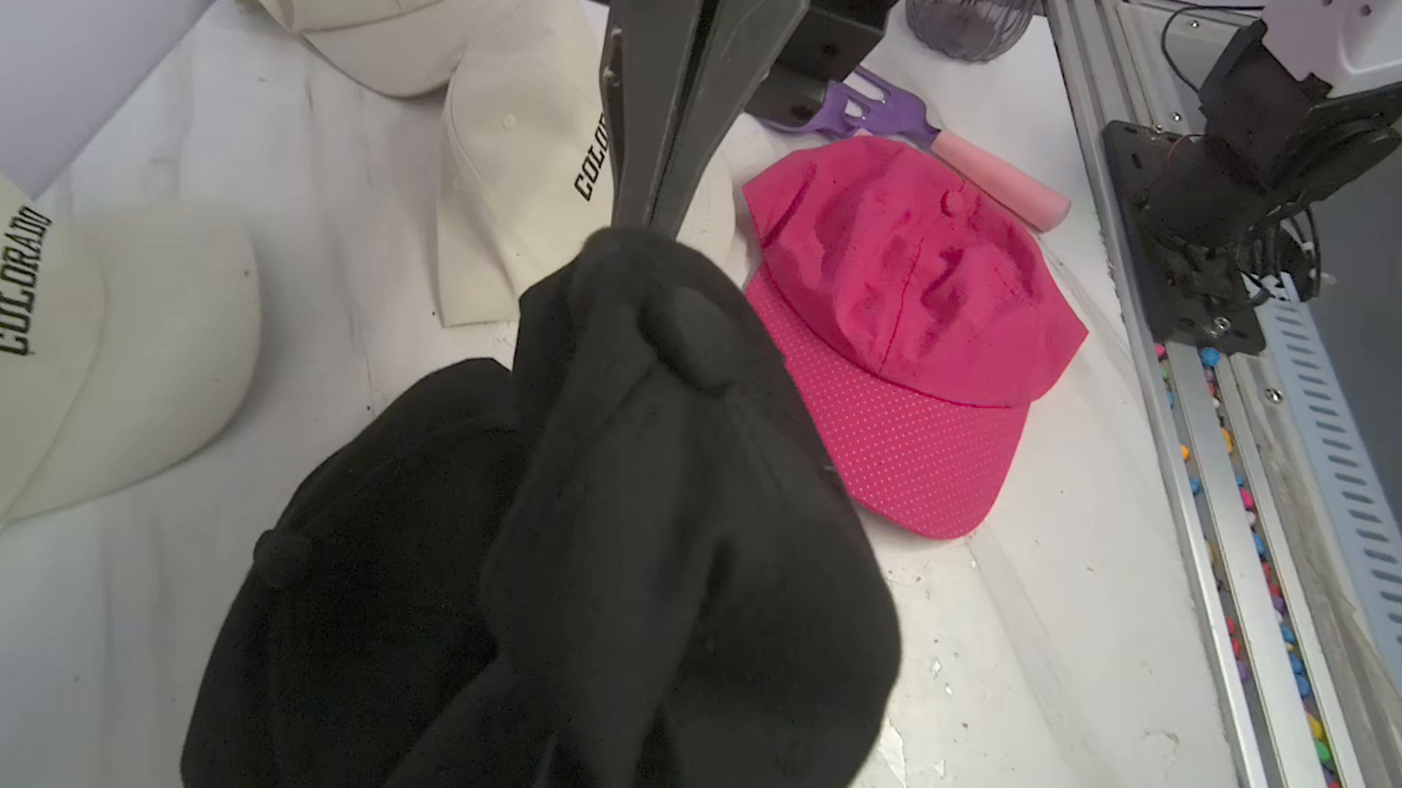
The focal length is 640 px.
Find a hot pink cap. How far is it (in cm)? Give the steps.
Location: (903, 294)
Endpoints: (829, 145), (1003, 480)
Span in pixels = sqrt((1003 - 829)^2 + (480 - 145)^2) = 377 px
Physical span: about 21.7 cm
Distance from the camera = focal length * physical span / span in pixels = 640 * 21.7 / 377 = 36.8 cm
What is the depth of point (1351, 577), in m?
0.359
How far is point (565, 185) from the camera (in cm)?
39.0
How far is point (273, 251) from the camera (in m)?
0.401
